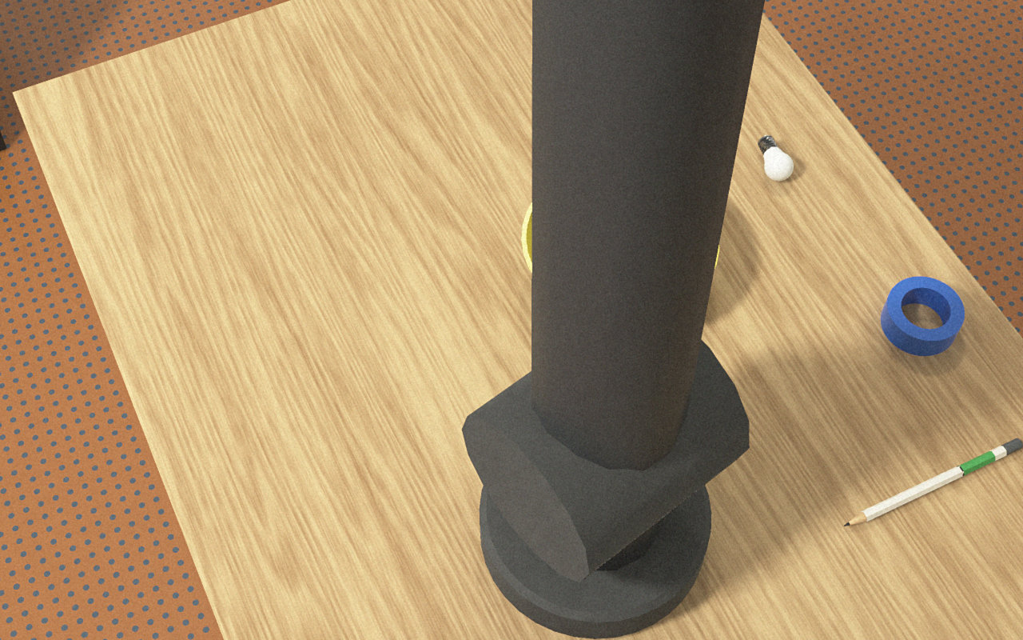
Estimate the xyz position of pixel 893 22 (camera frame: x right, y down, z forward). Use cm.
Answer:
(55.7, -43.2, 203.2)

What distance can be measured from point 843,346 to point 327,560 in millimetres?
359

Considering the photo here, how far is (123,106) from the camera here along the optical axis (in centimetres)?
101.8

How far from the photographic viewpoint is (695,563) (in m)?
0.795

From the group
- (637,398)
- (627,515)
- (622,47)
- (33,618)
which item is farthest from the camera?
(33,618)

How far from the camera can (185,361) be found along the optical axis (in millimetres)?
903

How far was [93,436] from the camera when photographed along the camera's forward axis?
1662mm

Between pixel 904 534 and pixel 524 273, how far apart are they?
0.296m

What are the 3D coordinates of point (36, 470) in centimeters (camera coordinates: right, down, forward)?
(-55.7, 17.6, 163.7)

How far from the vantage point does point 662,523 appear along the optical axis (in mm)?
806

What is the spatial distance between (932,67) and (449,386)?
4.352 feet

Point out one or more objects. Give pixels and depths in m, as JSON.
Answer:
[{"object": "bulb", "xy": [775, 159], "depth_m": 0.971}]

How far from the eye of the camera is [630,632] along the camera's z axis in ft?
2.627

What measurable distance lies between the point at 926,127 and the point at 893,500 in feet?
3.914

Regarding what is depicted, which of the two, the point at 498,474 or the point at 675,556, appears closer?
the point at 498,474

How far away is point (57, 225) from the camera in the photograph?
182.7cm

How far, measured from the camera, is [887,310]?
0.906 metres

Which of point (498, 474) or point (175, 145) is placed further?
point (175, 145)
